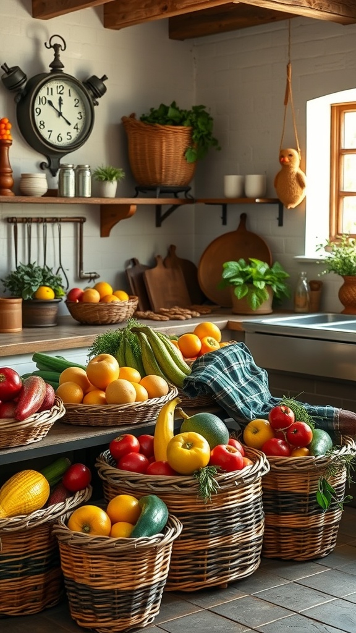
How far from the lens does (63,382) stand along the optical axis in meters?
2.93

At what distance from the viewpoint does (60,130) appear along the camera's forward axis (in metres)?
4.66

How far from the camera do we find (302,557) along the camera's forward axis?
305 centimetres

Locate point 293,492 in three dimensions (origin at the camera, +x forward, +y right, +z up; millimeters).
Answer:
(3006, 415, -633)

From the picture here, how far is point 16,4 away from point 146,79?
0.98 meters

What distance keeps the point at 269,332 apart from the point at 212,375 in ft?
4.17

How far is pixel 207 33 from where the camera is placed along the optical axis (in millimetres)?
5137

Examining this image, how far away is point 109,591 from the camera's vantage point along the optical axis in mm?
2467

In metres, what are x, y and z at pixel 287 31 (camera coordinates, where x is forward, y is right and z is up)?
(4.87, 0.64, 1.66)

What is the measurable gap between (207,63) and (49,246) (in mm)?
1639

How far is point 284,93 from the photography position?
4930 millimetres

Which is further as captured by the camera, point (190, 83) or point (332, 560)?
point (190, 83)

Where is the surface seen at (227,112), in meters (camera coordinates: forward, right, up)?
(5.26, 0.31, 1.29)

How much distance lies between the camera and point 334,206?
498cm

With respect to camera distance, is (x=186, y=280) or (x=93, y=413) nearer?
(x=93, y=413)

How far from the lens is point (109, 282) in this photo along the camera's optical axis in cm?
509

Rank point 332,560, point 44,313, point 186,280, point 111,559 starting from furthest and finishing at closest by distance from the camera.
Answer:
point 186,280
point 44,313
point 332,560
point 111,559

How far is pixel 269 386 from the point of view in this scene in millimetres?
4406

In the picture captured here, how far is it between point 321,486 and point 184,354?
29.7 inches

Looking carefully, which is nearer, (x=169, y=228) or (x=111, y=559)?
(x=111, y=559)

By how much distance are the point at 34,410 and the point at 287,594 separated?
3.44ft

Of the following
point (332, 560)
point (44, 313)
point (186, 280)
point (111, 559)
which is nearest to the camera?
point (111, 559)

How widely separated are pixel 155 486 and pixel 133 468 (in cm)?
11
